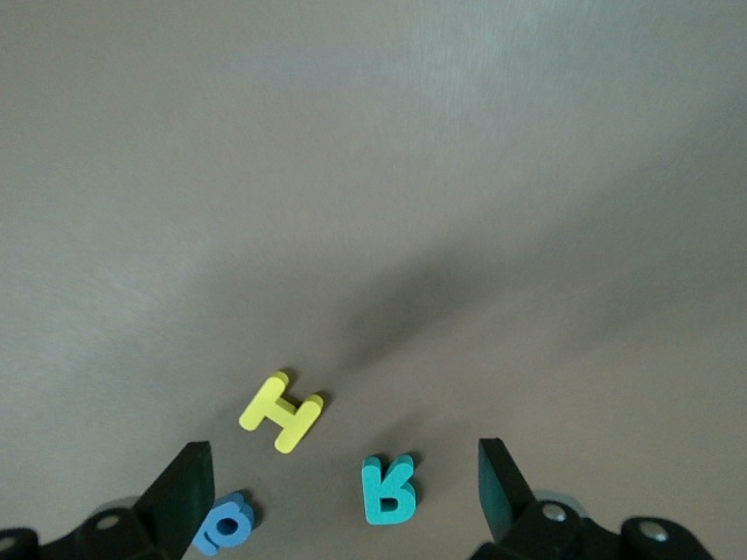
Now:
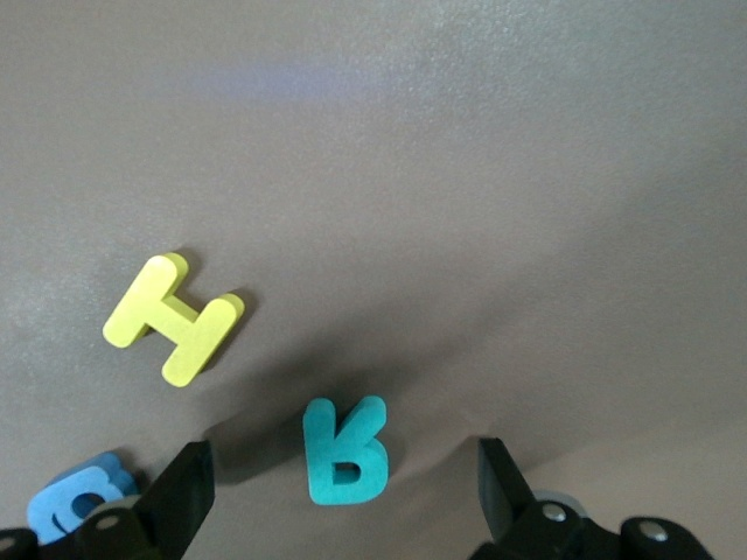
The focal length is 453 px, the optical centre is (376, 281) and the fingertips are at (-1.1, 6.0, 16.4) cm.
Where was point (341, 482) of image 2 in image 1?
[386, 510]
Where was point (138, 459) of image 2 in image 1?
[254, 495]
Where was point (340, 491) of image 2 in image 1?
[385, 516]
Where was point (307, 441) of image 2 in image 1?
[364, 485]
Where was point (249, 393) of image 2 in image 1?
[327, 455]
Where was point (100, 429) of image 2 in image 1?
[233, 478]
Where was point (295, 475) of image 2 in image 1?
[357, 507]
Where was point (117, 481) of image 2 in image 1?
[244, 511]
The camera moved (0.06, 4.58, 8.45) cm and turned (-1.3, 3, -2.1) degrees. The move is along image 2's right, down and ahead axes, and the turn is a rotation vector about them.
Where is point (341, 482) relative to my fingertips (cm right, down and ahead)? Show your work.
Same point in image 1: (386, 510)
Lens distortion: small, but the point shifts too little to triangulate reliably
Estimated depth ≈ 14.4 cm
Right of the camera = (x - centre x) · depth / focal length = (341 - 376) · 14.4 / 453 = -1.1 cm
Down from the camera = (y - centre y) · depth / focal length = (482 - 281) · 14.4 / 453 = 6.4 cm
Offset = (right, down, depth) - fingertips = (-1.1, 6.4, 14.4) - (-1.1, 6.0, 16.4) = (0.0, 0.4, -2.0) cm
Between the fingers? yes
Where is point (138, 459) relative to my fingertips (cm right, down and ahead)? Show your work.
Same point in image 1: (254, 495)
Lens distortion: small
With the camera's turn undone = (254, 495) rotated by (1.3, -3, 2.1) degrees = (222, 481)
Shift in x = 222 - 138 = 84 px
Pixels from centre = 222 - 376 = -154 px
Depth = (focal length · move right - pixels from centre · move ahead) / shift = (453 · 0.06 - (-154) · 8.45) / 84 = (27.18 - (-1301.3)) / 84 = 1328.48 / 84 = 15.8 cm
Right of the camera = (x - centre x) · depth / focal length = (138 - 376) · 15.8 / 453 = -8.3 cm
Down from the camera = (y - centre y) · depth / focal length = (459 - 281) · 15.8 / 453 = 6.2 cm
Offset = (right, down, depth) - fingertips = (-8.3, 6.2, 15.8) - (-1.1, 6.0, 16.4) = (-7.2, 0.2, -0.6) cm
Between the fingers? no
